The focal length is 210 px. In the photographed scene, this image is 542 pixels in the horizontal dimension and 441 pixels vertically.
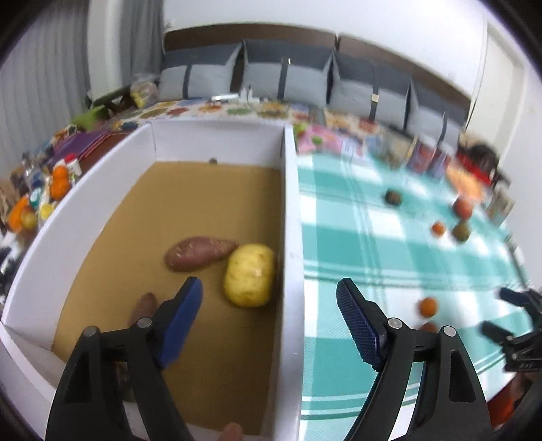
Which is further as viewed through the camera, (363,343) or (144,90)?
(144,90)

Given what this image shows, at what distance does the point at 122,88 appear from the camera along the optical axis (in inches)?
35.58

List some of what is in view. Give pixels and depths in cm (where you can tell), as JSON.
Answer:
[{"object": "teal checked cloth", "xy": [356, 237], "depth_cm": 31.7}, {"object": "white box", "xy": [291, 210], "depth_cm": 19.9}, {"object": "purple sweet potato", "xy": [200, 253], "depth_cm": 23.0}, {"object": "yellow potato", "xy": [250, 275], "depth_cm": 18.7}, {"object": "red apple", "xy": [463, 207]}, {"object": "smaller orange fruit", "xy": [438, 228], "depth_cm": 33.1}]

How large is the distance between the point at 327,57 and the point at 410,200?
1.114 meters

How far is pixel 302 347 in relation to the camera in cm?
11.5

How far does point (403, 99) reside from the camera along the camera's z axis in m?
0.993

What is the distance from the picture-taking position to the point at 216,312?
0.213 metres

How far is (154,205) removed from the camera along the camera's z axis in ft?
1.045

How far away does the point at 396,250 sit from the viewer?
0.304 m

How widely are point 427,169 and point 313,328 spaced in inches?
25.55

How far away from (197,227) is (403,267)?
12.96 inches

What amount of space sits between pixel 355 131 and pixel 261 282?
0.986 meters

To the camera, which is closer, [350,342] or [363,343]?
[363,343]

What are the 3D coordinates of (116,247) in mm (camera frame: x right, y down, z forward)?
(-228, 34, 252)

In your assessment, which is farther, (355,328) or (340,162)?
(340,162)

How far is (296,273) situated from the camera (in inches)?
5.99

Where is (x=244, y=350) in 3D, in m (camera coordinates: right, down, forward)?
(-0.025, 0.130, 0.187)

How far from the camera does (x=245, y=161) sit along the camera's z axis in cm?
41.4
